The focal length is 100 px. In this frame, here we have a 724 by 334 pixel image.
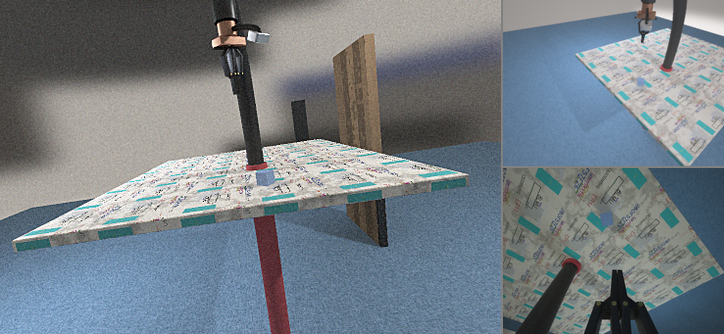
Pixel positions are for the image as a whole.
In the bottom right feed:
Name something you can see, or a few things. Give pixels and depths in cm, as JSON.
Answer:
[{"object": "cube", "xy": [606, 219], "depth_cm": 33.7}]

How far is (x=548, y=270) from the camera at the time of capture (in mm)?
516

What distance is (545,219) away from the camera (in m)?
0.383

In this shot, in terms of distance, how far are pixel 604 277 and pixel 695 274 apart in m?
0.484

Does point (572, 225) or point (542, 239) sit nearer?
point (572, 225)

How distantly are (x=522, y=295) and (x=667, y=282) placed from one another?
2.978 ft

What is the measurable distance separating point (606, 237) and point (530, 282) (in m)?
0.531

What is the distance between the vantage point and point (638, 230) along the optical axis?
1.300 feet

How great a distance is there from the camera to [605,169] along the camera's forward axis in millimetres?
303

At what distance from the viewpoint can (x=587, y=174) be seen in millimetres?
310

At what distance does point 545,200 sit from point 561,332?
3.563 feet

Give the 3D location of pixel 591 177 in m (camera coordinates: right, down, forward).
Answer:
(-0.071, -0.238, 0.313)

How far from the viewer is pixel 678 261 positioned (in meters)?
0.468

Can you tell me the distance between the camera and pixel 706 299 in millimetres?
1939

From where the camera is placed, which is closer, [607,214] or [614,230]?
[607,214]

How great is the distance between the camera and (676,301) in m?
1.992

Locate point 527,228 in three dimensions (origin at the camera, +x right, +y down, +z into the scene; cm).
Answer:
(-35.8, -9.4, 40.2)
